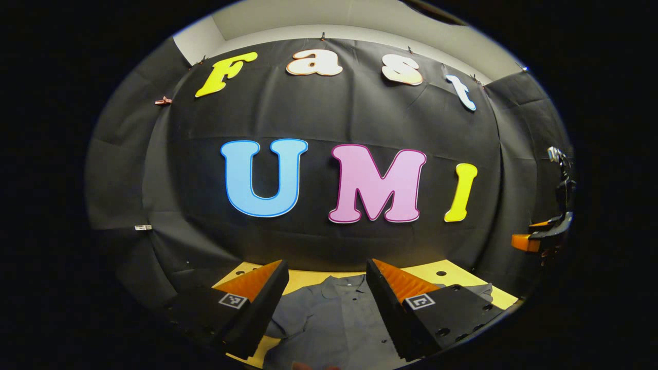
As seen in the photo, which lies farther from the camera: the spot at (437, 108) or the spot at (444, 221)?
the spot at (444, 221)
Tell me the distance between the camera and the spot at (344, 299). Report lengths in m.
0.466 meters
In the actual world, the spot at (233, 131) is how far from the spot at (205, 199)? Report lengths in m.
0.338 meters
